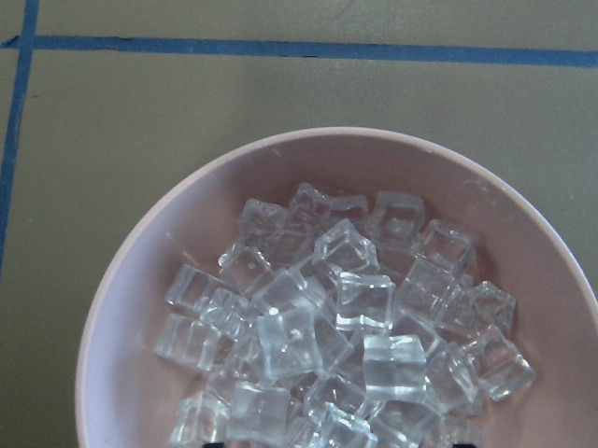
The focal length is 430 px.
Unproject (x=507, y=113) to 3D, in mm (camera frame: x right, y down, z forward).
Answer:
(128, -68, 267)

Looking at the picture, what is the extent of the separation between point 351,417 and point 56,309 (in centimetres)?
19.8

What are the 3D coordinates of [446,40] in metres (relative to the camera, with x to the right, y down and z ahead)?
(0.092, -0.115, 0.273)

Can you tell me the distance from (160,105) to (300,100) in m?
0.092

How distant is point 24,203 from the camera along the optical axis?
0.925 feet

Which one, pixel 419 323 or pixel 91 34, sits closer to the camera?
pixel 419 323

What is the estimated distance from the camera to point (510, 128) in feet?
0.872

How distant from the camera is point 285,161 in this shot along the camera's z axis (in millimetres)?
187

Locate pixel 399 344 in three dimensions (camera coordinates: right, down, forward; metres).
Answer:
(0.042, 0.052, 0.184)

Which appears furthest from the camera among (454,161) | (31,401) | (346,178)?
(31,401)

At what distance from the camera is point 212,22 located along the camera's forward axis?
0.934 feet

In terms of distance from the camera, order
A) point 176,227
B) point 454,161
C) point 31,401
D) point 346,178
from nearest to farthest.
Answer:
point 454,161 < point 176,227 < point 346,178 < point 31,401

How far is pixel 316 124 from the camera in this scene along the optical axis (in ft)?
0.899

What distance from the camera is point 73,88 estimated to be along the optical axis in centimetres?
28.7

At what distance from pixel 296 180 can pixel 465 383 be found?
0.406ft

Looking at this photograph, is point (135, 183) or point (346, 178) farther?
point (135, 183)

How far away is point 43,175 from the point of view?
0.283m

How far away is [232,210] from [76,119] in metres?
0.149

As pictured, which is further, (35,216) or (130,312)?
(35,216)

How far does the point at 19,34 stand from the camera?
29.3 centimetres

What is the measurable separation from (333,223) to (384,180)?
0.114 feet

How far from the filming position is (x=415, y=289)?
20.5 cm

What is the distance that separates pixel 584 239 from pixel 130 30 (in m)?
0.316
